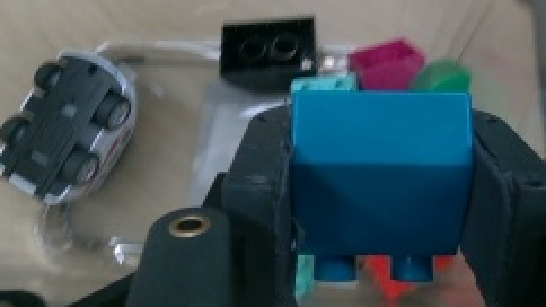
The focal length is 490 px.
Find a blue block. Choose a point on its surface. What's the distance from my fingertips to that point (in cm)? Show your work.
Where the fingertips would meet: at (369, 141), depth ≈ 11.2 cm
Blue block: at (380, 165), depth ≈ 8.6 cm
Forward = object depth - fingertip depth = 8.6 - 11.2 = -2.6 cm
Right of the fingertips ≈ 0.0 cm
Down from the fingertips ≈ 0.3 cm
Total distance = √(forward² + right² + down²) = √((-2.6)² + 0.0² + 0.3²) = 2.6 cm
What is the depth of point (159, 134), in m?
0.257
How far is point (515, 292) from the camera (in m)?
0.076
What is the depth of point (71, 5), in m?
0.290
